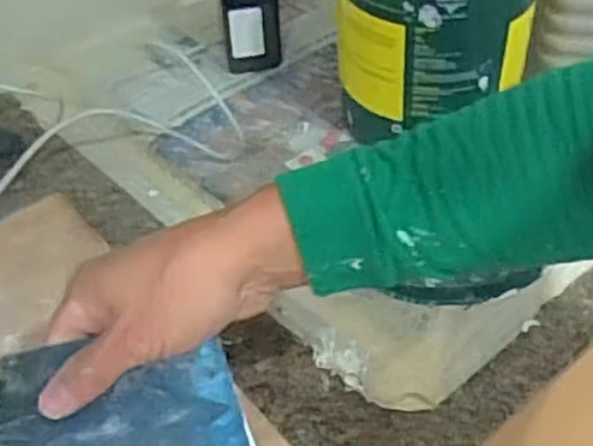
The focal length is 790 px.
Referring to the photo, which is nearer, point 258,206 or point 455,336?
point 258,206

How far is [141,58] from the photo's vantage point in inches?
31.29

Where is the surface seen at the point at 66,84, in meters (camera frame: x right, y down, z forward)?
(-0.230, -0.136, 0.834)

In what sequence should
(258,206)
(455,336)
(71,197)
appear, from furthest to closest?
(71,197) > (455,336) > (258,206)

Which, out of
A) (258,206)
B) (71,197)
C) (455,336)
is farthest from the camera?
(71,197)

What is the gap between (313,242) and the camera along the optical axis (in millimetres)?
402

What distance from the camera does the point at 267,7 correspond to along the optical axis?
75.4cm

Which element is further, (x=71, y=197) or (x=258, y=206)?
(x=71, y=197)

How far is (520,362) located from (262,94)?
35.9cm

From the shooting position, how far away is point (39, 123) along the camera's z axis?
789mm

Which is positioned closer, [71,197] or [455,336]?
[455,336]

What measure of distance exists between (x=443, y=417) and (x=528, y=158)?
0.789 feet

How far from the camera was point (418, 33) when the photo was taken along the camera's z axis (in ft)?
1.987

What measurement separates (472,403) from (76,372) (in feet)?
0.963

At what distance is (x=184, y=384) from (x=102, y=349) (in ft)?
0.167

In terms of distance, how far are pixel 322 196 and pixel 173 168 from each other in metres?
0.346

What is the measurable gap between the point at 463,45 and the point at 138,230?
1.015 ft

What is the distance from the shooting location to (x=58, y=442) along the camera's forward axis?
419 mm

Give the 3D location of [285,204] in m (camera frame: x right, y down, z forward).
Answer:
(-0.005, -0.008, 0.400)

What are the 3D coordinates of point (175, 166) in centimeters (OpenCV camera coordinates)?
(-10.6, -4.8, 72.1)

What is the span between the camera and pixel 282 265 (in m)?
0.408

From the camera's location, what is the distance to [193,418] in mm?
420

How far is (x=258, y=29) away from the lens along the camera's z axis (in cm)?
76.4
